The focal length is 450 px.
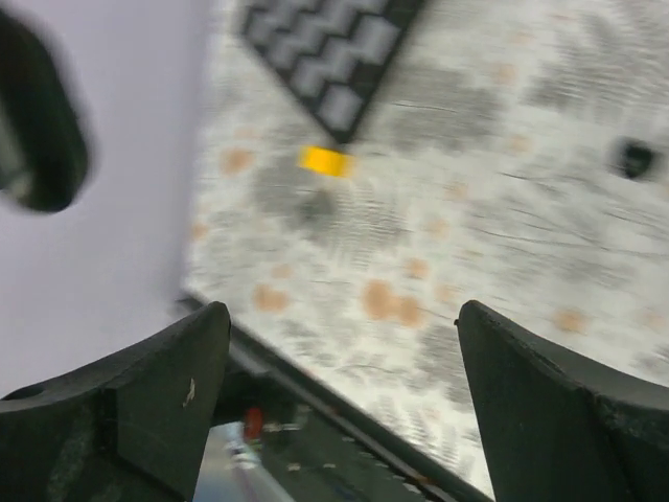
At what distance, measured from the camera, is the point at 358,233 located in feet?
1.530

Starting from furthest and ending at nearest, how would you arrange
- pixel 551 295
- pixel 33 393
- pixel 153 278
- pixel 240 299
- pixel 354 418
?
pixel 153 278
pixel 240 299
pixel 354 418
pixel 551 295
pixel 33 393

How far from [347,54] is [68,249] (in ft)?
1.810

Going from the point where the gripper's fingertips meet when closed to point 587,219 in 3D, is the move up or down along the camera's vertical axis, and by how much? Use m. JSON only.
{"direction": "up", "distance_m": 0.041}

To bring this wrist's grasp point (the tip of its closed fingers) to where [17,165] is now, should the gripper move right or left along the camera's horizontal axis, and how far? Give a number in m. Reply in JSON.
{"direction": "left", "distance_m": 0.098}

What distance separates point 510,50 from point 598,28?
2.48 inches

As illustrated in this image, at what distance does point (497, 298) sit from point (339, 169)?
21.4 cm

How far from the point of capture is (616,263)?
0.918 feet

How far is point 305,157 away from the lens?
49.9 cm

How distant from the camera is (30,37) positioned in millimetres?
133

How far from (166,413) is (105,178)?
2.431 feet

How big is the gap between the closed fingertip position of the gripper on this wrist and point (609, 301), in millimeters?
218

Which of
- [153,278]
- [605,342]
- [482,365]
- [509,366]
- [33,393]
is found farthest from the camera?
[153,278]

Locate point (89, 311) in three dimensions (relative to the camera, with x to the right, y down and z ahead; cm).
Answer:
(-41.3, 10.2, 76.8)

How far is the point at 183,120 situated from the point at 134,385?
792mm

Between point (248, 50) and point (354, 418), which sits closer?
point (354, 418)

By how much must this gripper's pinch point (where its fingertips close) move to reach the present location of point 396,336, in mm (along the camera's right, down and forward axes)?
(55, 60, 272)

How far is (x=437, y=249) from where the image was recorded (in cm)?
38.8

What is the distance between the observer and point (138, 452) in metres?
0.086

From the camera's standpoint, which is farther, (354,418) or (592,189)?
(354,418)

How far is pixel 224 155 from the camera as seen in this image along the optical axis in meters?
0.709

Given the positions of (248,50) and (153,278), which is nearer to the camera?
(248,50)

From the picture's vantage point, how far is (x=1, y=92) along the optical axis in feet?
0.423

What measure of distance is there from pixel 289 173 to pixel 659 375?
432 millimetres

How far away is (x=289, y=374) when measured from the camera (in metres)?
0.555

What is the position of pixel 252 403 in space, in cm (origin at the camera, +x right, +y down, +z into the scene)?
(-10.9, 20.2, 60.1)

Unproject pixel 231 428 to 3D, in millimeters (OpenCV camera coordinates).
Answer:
(-151, 260, 661)
